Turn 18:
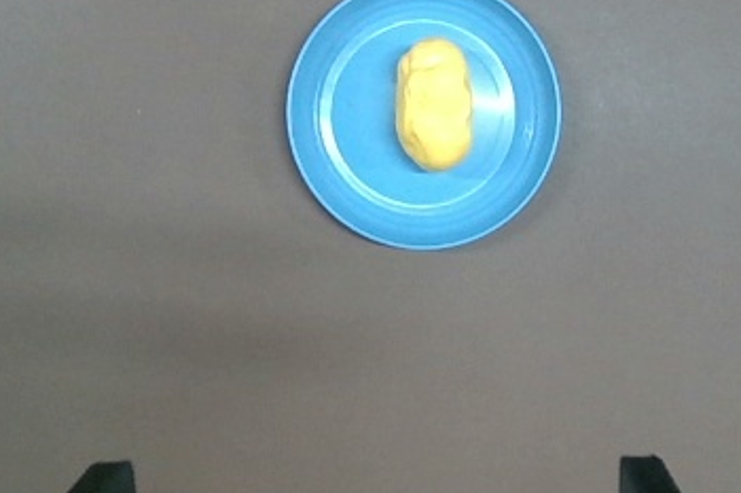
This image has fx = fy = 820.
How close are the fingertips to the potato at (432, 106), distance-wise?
I'd put it at 41.2 centimetres.

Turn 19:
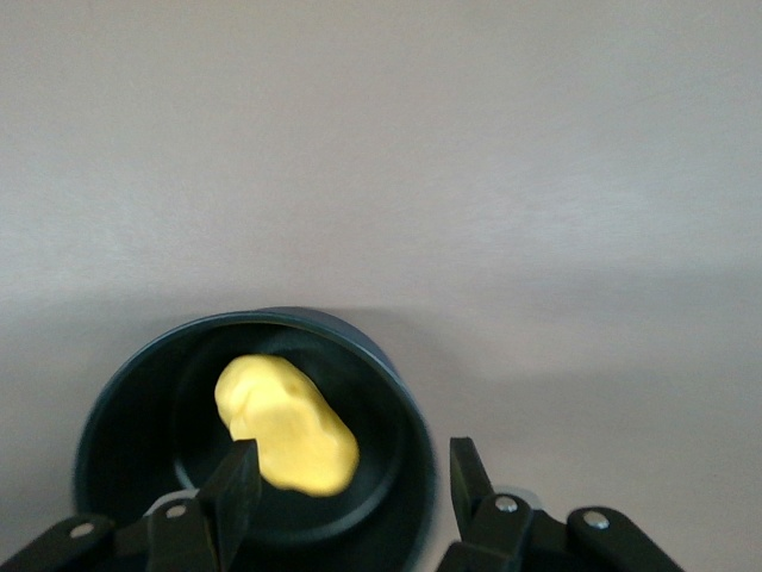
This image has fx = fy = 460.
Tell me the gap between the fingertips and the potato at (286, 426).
Around 9.5 centimetres to the potato at (286, 426).

